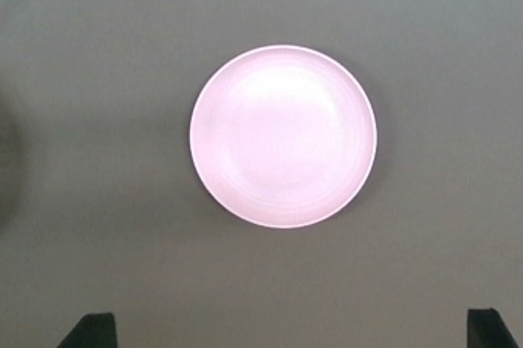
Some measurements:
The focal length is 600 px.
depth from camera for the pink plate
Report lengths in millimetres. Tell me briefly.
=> The range from the camera to the pink plate is 643 millimetres.
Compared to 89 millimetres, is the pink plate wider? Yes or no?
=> yes
